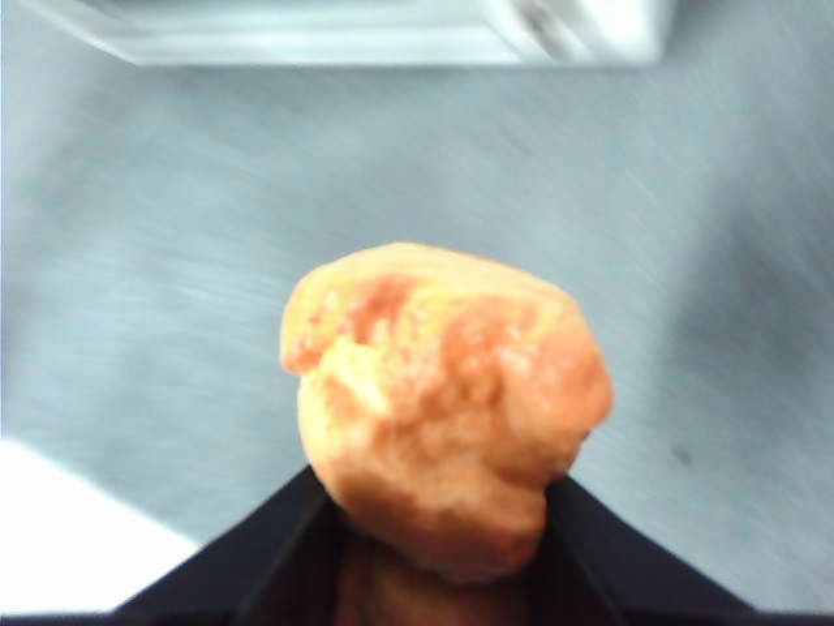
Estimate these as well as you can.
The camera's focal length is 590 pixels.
- I'm about to grab the bread. How wide is it? In centimetres, please.
= 4.9
- Work out how far the bread at (443, 397) is from the oven at (351, 34). In centimetres, please.
= 28.4
- Seen from the camera, which is farther off, the bread or the oven?
= oven
